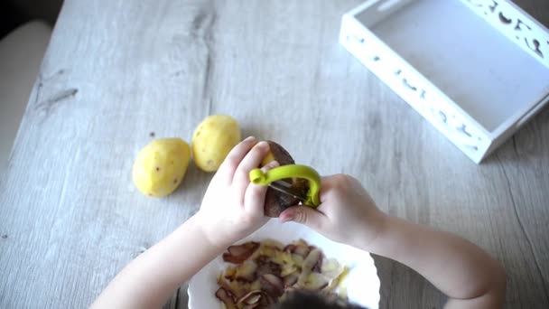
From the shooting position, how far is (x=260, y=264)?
596 mm

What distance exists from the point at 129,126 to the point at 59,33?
0.72 ft

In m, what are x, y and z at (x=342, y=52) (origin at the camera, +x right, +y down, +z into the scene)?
(0.11, -0.16, 0.80)

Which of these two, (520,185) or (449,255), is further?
(520,185)

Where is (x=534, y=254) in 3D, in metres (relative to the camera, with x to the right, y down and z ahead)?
(0.34, 0.13, 0.65)

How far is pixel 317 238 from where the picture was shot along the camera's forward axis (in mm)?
585

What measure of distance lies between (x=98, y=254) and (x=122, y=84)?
269 mm

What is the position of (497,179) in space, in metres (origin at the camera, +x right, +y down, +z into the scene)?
(0.32, 0.04, 0.70)

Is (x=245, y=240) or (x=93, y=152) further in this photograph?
(x=93, y=152)

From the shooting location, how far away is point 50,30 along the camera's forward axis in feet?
3.12

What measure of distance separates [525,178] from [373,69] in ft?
0.88

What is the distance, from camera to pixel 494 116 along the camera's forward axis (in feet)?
2.34

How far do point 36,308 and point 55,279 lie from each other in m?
0.04

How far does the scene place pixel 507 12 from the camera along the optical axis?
75cm

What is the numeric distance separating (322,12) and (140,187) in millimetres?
425

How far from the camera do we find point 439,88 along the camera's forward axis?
0.73 meters

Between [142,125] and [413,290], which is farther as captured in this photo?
[142,125]

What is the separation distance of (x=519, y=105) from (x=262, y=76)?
1.25 feet

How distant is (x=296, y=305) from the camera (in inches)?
15.2

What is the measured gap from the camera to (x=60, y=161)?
0.70 m

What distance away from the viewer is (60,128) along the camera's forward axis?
72 centimetres
